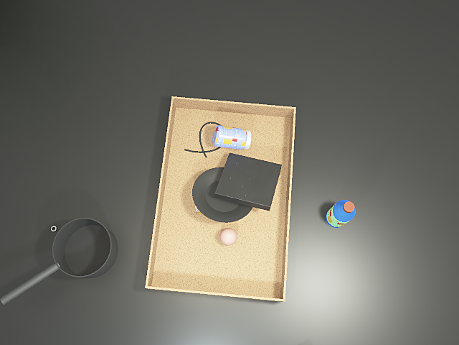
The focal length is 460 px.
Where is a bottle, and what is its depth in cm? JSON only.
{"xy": [341, 213], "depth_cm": 130.9}
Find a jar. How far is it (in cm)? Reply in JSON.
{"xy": [231, 137], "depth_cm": 142.8}
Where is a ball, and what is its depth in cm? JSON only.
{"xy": [228, 236], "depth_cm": 136.6}
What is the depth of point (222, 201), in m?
1.399
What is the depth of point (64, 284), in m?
1.378
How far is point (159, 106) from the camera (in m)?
1.545
